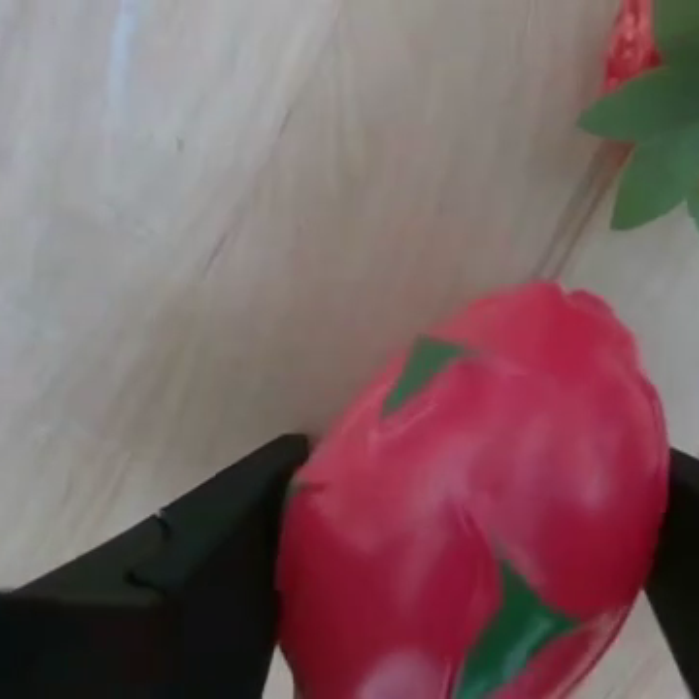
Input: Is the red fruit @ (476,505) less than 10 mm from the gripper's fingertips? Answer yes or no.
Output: no
